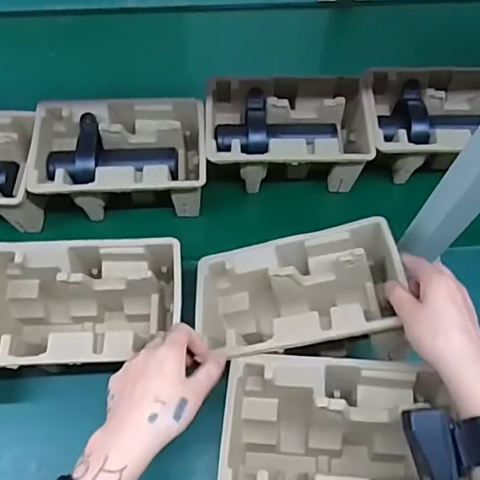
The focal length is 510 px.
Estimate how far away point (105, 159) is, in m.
0.662
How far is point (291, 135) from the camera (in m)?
0.681
